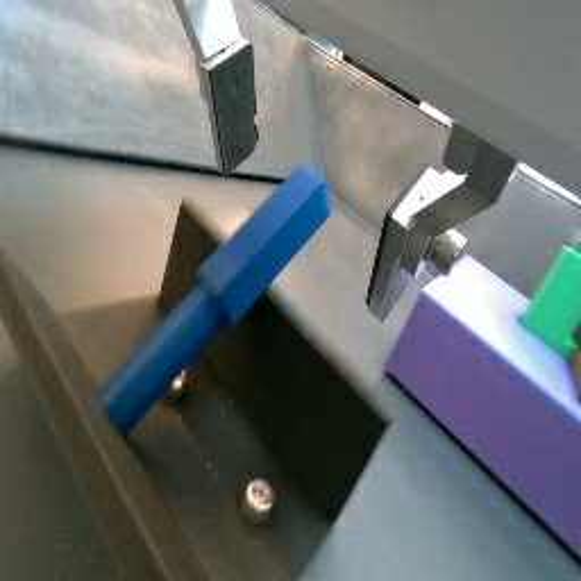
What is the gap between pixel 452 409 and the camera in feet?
0.736

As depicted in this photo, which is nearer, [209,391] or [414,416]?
[209,391]

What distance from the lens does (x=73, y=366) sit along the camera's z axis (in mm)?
112

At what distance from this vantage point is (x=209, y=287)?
0.402ft

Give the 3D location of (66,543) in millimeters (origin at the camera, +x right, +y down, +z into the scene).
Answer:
(-61, 54, 99)

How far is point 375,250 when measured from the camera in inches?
18.27

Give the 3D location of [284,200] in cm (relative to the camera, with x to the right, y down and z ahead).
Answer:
(0.0, -2.6, 13.7)

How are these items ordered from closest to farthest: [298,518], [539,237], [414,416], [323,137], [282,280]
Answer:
1. [298,518]
2. [414,416]
3. [282,280]
4. [539,237]
5. [323,137]

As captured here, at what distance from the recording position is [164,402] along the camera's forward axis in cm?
13.9

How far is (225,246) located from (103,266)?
0.099 meters

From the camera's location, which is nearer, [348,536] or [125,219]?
[348,536]

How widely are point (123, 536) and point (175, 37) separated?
0.385 meters

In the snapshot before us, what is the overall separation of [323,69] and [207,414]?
556 mm

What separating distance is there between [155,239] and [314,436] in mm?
157

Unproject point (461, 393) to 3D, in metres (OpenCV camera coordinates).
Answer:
(0.111, 0.049, 0.221)

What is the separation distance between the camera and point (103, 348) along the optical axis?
14.4 cm

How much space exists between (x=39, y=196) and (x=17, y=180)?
1.7cm

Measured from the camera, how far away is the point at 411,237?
3.97 inches

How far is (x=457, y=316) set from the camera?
0.723 feet

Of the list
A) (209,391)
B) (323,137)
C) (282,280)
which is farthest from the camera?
(323,137)

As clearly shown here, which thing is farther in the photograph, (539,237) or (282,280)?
(539,237)

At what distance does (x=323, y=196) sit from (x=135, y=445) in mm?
97

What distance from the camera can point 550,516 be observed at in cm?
20.1
